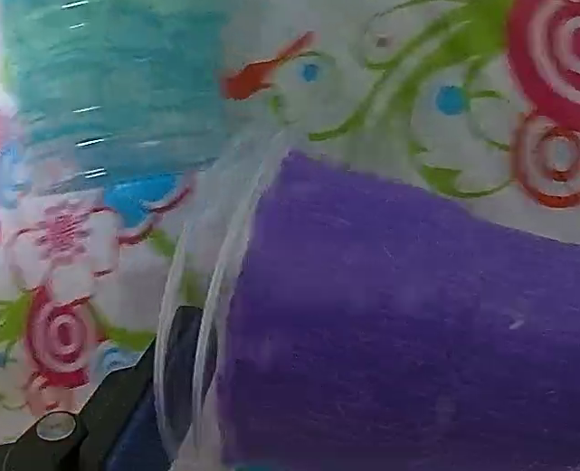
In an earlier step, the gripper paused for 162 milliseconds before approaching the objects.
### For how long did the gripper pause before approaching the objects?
162 milliseconds.

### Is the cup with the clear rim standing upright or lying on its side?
Lying on its side.

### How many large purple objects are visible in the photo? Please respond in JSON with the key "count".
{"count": 1}

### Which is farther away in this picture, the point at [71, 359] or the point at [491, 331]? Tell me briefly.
The point at [71, 359] is further.

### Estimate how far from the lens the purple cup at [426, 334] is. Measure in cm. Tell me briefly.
It's roughly 7.8 cm from the lens.

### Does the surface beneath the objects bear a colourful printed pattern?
Yes, it does.

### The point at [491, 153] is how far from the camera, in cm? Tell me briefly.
15.0 cm or so.

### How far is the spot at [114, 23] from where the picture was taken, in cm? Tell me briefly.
It's 10.0 cm away.

